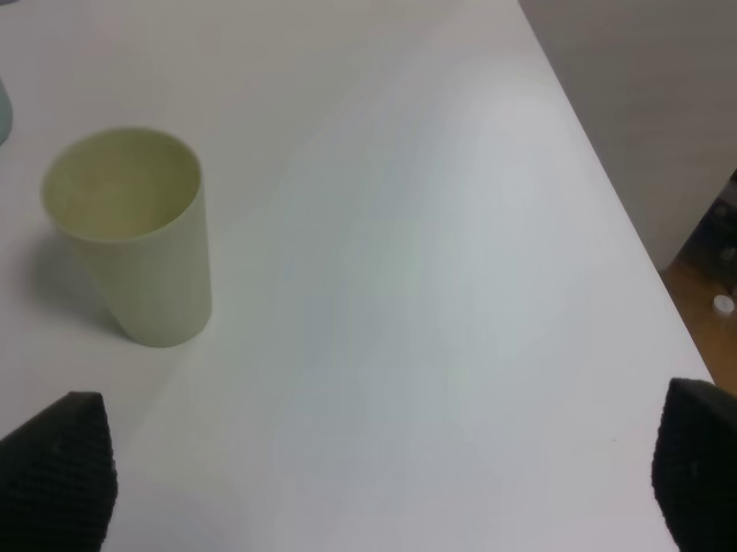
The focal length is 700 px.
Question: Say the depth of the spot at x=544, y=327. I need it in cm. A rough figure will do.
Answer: About 42 cm.

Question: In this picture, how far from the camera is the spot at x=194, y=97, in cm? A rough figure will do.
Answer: About 52 cm.

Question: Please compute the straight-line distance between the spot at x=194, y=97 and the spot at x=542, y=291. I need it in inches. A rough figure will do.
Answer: About 11 in.

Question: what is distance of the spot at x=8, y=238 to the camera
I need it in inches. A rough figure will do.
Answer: About 17 in.

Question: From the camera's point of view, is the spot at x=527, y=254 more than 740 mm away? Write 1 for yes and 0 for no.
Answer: 0

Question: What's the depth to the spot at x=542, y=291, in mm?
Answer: About 438 mm.

